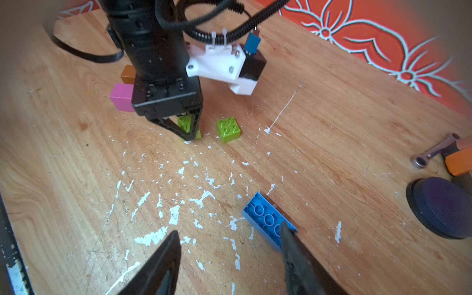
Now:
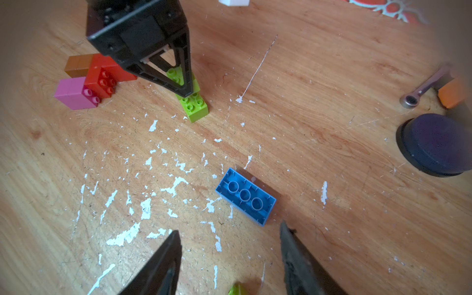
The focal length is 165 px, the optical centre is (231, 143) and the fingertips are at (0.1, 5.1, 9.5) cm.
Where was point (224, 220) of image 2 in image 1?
[245, 240]
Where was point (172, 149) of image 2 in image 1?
[203, 164]
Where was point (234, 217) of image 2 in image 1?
[254, 238]
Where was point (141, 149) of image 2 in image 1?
[175, 158]
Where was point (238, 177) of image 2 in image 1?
[262, 202]
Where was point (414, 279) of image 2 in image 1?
out of view
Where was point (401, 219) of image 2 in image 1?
[409, 272]
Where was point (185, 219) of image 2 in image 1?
[209, 232]
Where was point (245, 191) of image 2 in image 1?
[268, 216]
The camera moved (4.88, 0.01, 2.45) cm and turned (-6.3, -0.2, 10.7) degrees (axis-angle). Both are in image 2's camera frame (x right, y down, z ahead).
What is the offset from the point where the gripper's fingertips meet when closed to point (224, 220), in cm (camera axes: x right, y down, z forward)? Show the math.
Same point in image 1: (245, 240)
Lens distortion: small
Without the rotation = (245, 240) rotated by (6.3, 0.2, -10.7) degrees = (260, 213)
Parallax in x = 260 - 224 = 36 px
Pixels from centre = 260 - 231 = 29 px
Depth = (focal length × move right - pixels from centre × move ahead) / parallax = (165 × 4.88 - 29 × 2.45) / 36 = (805.2 - 71.05) / 36 = 734.15 / 36 = 20.4 cm
Right of the camera ≈ -0.8 cm
Down from the camera ≈ 8.8 cm
Offset = (right, down, depth) - fingertips = (-0.8, 8.8, 20.4) - (0.1, 5.1, 9.5) = (-0.9, 3.7, 10.9) cm
Between the fingers? no
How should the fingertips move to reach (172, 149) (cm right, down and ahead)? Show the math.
Same point in image 1: (203, 164)
Lens distortion: small
Without the rotation = (203, 164) rotated by (6.3, 0.2, -10.7) degrees = (207, 151)
Parallax in x = 207 - 172 = 35 px
Pixels from centre = 207 - 231 = -24 px
Depth = (focal length × move right - pixels from centre × move ahead) / parallax = (165 × 4.88 - (-24) × 2.45) / 35 = (805.2 - (-58.8)) / 35 = 864 / 35 = 24.7 cm
Right of the camera ≈ -8.7 cm
Down from the camera ≈ 0.8 cm
Offset = (right, down, depth) - fingertips = (-8.7, 0.8, 24.7) - (0.1, 5.1, 9.5) = (-8.8, -4.3, 15.2) cm
Between the fingers? no
